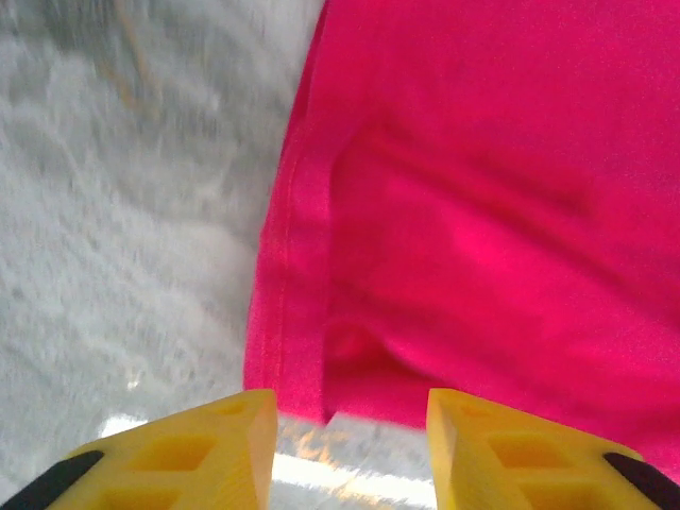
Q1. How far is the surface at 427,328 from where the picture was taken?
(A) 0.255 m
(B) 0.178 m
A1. B

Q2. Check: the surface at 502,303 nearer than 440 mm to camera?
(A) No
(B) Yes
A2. B

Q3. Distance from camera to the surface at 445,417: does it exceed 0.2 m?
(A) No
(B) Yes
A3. A

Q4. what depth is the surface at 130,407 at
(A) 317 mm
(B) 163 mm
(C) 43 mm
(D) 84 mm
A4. B

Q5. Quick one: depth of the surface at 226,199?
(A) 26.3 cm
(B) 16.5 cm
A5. B

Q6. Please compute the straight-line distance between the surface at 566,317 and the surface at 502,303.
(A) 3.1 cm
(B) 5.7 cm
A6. A

